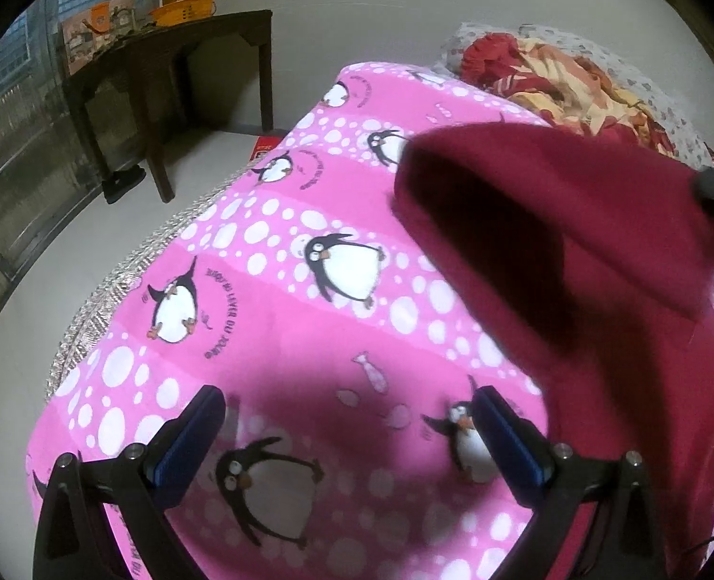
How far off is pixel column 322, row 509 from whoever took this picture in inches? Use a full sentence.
The z-distance from the camera to pixel column 322, row 509 is 4.2 inches.
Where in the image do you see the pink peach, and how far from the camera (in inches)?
I can't answer that: there isn't a pink peach in the photo.
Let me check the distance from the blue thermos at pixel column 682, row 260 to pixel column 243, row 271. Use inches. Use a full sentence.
I can't tell, because I don't see any blue thermos.
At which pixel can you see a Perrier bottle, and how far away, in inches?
This photo doesn't show any Perrier bottle.
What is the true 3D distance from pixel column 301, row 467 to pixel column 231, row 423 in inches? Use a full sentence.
The distance separating pixel column 301, row 467 and pixel column 231, row 423 is roughly 1.5 inches.
